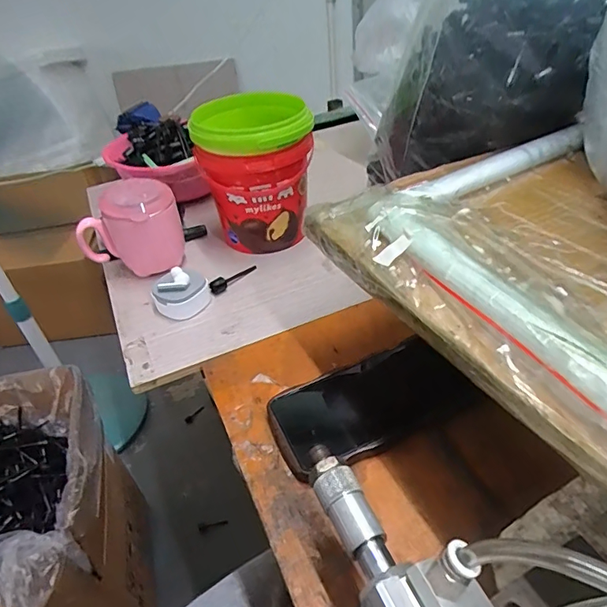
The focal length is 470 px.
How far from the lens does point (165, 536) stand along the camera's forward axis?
1.08m

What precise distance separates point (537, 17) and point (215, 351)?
1.337ft

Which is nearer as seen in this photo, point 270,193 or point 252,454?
point 252,454

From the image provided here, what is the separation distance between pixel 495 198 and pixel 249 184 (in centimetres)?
26.4

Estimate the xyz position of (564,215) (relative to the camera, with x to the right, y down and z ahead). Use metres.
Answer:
(0.179, -0.060, 0.320)

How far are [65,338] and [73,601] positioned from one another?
1136 millimetres

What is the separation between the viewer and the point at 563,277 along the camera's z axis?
26.3cm

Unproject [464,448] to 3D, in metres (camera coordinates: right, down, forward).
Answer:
(0.118, 0.106, 0.342)

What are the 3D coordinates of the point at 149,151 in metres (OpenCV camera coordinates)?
(-0.222, -0.219, 0.672)

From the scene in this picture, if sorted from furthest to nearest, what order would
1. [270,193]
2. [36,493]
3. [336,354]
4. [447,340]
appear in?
1. [36,493]
2. [270,193]
3. [336,354]
4. [447,340]

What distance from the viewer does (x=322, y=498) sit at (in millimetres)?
249

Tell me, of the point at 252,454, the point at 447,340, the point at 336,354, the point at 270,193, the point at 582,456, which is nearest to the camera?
the point at 582,456

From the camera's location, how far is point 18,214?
1001mm

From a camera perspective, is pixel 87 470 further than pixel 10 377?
No

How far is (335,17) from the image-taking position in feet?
5.12

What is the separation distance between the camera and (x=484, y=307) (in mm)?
240

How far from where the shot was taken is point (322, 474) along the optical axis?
256 mm

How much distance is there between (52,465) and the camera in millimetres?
813

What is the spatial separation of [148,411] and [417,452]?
3.755 feet

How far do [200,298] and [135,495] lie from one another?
2.216ft

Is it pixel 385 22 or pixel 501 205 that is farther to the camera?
pixel 385 22

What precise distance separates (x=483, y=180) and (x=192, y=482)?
1.04 metres

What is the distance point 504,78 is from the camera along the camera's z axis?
380 mm
